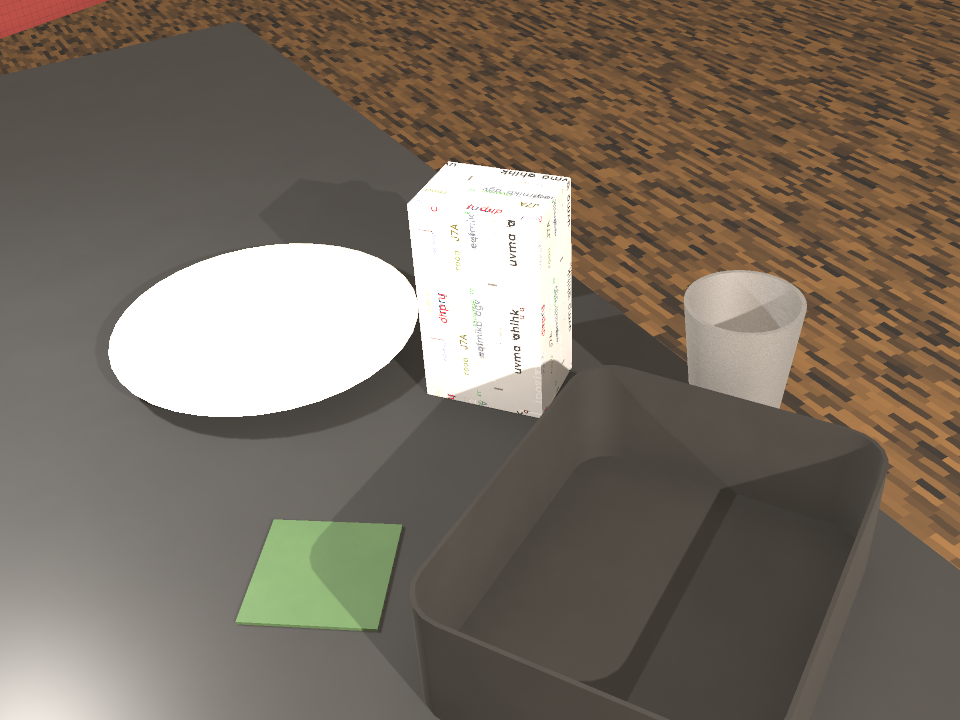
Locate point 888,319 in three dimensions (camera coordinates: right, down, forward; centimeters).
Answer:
(78.0, -7.7, 205.5)

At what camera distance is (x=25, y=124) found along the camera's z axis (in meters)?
1.286

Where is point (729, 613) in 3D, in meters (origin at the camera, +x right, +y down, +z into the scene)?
(0.145, 0.147, 0.624)

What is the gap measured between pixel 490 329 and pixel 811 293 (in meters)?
1.540

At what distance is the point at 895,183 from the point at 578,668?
218.2cm

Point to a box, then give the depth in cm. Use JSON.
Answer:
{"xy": [494, 285], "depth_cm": 72.9}

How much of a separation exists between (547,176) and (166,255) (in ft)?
1.430

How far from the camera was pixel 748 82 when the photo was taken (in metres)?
3.027

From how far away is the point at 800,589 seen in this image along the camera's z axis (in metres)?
0.635

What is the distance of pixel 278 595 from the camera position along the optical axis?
656 mm

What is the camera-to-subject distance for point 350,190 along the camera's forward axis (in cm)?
109.6

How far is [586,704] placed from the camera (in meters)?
0.502

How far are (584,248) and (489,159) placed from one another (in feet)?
1.671

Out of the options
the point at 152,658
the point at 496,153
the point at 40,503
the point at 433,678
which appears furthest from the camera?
the point at 496,153

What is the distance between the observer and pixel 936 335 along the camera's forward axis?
2.005 meters

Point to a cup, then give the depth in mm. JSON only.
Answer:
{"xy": [742, 353], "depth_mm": 669}

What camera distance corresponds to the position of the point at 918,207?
2.398 meters

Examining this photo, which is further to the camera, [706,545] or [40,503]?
[40,503]

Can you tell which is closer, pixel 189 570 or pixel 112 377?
pixel 189 570
